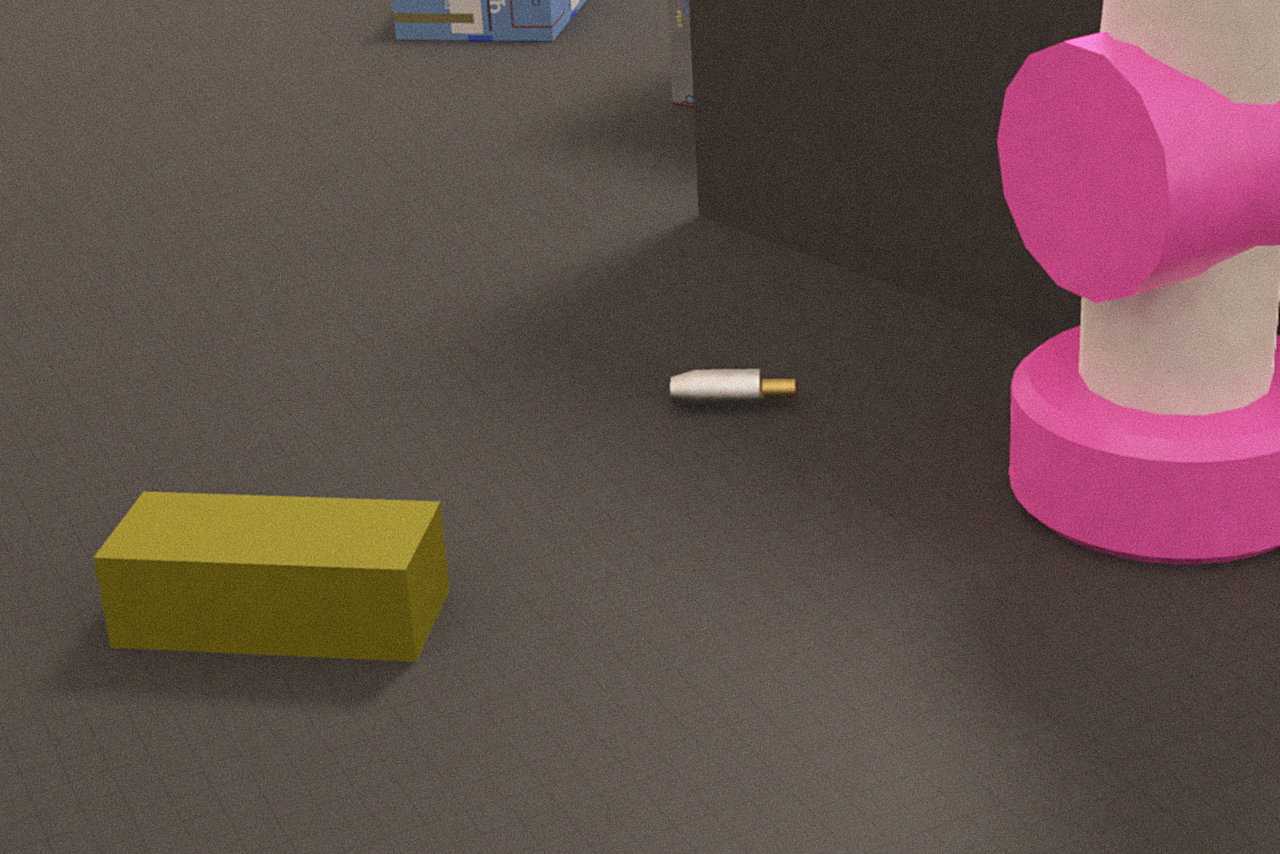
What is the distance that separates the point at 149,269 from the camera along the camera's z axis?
76.3cm

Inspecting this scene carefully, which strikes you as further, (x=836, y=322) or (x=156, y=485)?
(x=836, y=322)

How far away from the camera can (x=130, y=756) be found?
499 mm

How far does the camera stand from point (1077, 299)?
65.5 centimetres

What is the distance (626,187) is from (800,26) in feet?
0.406

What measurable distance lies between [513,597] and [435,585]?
0.021 meters

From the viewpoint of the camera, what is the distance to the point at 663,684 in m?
0.514

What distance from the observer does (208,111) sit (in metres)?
0.917

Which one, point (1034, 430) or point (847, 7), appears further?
point (847, 7)

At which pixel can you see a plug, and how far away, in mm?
(728,389), 634 mm

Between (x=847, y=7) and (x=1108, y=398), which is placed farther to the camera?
(x=847, y=7)

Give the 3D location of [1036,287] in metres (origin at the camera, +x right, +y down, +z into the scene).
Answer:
(0.120, -0.042, 0.666)

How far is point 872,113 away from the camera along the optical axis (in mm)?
696

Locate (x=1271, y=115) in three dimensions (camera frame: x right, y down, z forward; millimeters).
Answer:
(146, -72, 510)

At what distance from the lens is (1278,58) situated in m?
0.505

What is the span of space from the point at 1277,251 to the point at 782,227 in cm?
23.9

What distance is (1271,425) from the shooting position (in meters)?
0.538

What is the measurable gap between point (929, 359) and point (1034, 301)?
0.037 metres
